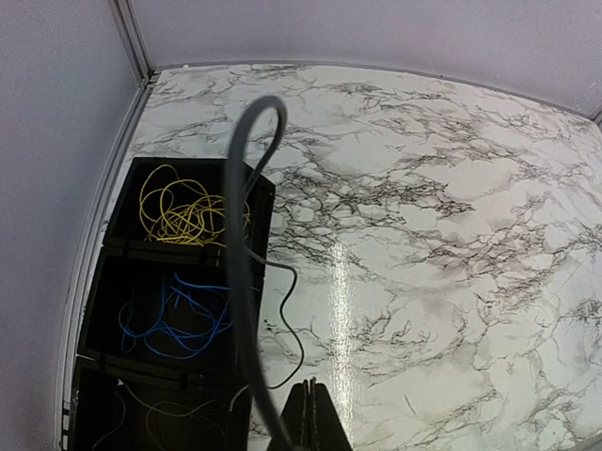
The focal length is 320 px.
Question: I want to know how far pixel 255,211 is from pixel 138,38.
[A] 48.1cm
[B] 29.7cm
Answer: A

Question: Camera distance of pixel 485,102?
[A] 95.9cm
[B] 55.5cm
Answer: B

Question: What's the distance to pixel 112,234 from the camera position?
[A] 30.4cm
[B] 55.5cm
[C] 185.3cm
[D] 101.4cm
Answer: A

